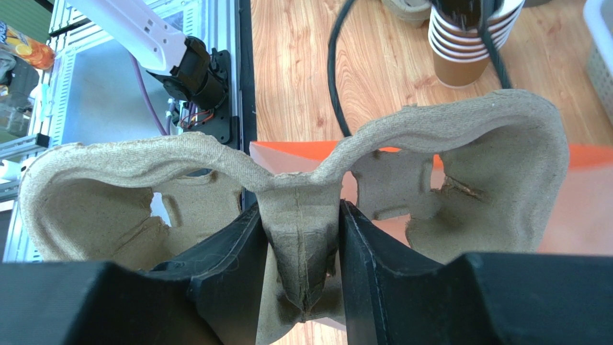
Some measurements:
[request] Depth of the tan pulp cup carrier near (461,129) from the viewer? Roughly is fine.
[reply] 4in
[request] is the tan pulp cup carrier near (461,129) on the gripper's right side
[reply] Yes
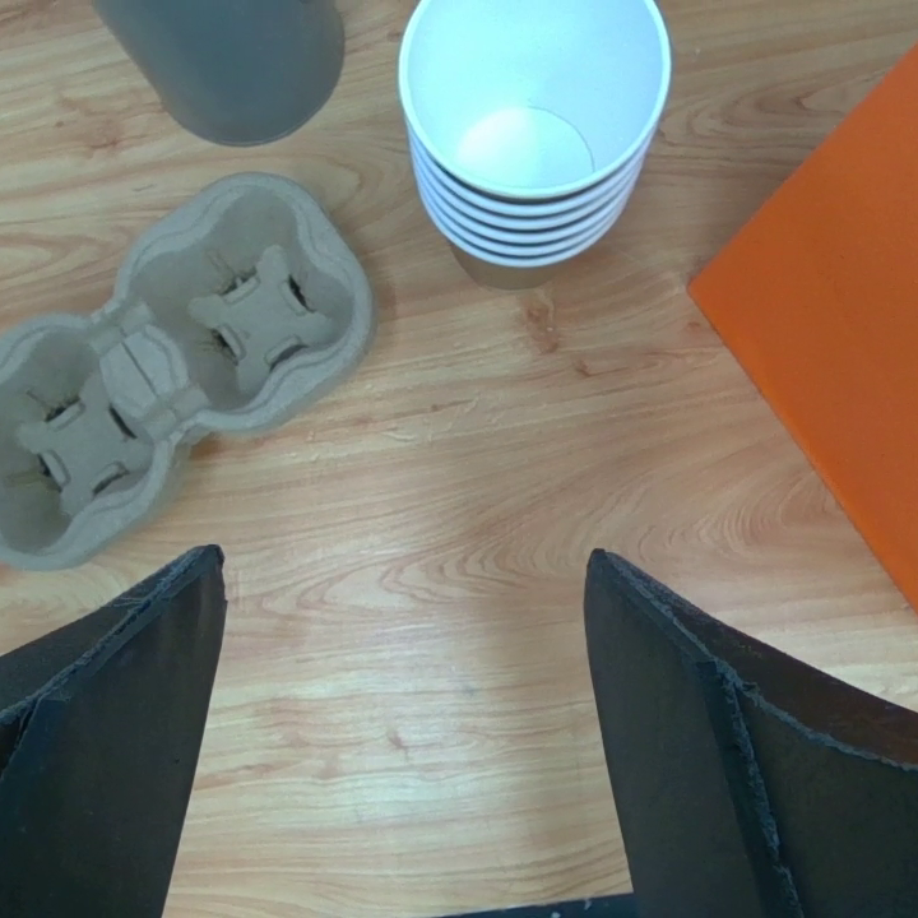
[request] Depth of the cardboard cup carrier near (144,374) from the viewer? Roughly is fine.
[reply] 15in
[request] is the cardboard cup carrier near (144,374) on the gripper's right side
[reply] No
